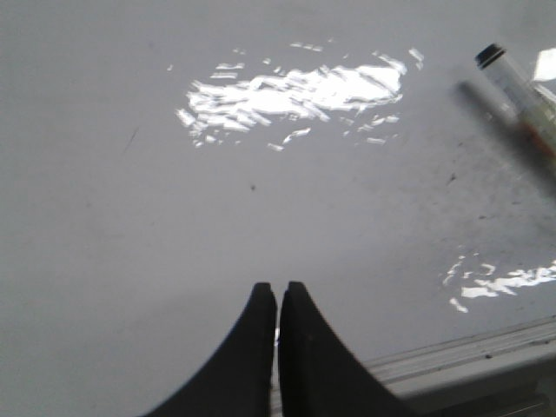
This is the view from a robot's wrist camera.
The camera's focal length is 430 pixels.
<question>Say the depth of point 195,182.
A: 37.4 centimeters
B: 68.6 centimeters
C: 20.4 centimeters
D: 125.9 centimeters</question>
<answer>C</answer>
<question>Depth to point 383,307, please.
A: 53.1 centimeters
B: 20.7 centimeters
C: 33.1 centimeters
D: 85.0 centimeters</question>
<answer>B</answer>
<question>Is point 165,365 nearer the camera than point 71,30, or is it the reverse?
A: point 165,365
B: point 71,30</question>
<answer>A</answer>
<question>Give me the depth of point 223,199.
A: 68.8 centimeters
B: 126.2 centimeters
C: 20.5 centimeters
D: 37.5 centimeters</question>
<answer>C</answer>
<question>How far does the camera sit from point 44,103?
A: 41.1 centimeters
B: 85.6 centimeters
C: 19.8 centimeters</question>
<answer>C</answer>
